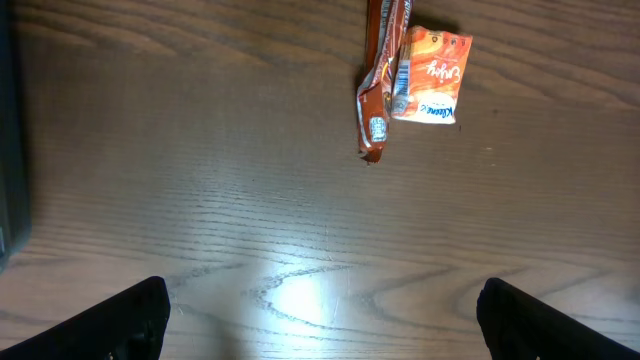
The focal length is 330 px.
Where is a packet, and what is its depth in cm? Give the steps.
Pixel: (434, 53)
Opposite edges: (421, 122), (438, 31)
Apparent span = sqrt((438 - 421)^2 + (122 - 31)^2) = 93 px
True span: about 7.1 cm
Distance = focal length * true span / apparent span = 330 * 7.1 / 93 = 25.2 cm
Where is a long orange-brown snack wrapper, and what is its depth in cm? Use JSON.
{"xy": [383, 60], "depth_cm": 24.9}
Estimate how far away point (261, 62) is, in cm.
27.1
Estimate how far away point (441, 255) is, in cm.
33.6
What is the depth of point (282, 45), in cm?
27.0
